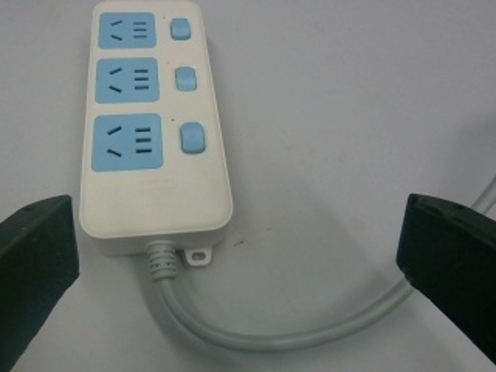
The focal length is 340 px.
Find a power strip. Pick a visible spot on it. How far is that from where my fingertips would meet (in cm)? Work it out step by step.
Where the fingertips would meet: at (233, 205), depth ≈ 11.2 cm
Power strip: at (155, 197), depth ≈ 15.6 cm
Ahead = object depth - fingertip depth = 15.6 - 11.2 = 4.4 cm
Right of the fingertips ≈ -3.3 cm
Down from the fingertips ≈ -0.1 cm
Total distance = √(ahead² + right² + down²) = √(4.4² + (-3.3)² + (-0.1)²) = 5.5 cm
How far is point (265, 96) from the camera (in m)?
0.228
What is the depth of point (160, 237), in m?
0.152
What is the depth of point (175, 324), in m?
0.158
